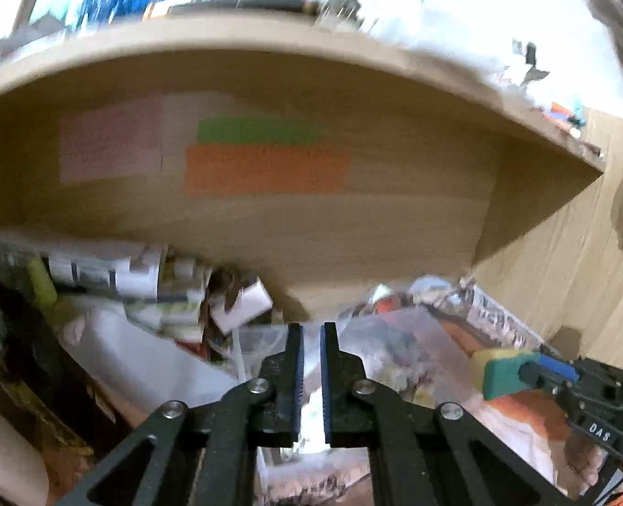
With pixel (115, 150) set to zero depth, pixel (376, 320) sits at 10 cm.
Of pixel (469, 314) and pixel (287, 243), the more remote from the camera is pixel (469, 314).
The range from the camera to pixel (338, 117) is 32 cm.
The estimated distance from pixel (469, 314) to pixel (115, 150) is 63 cm.
